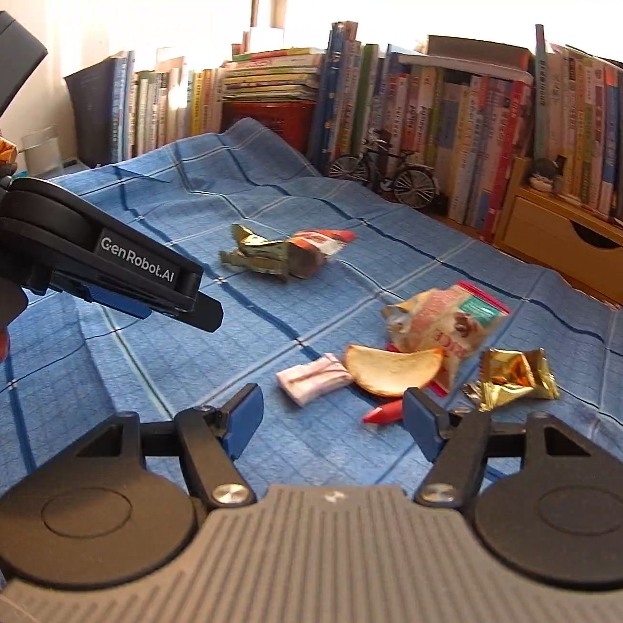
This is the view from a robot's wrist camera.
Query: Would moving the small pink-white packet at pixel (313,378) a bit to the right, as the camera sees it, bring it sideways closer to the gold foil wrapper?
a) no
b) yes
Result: b
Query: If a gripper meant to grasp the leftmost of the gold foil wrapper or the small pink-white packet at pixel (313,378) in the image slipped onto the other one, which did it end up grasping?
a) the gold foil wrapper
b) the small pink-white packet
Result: a
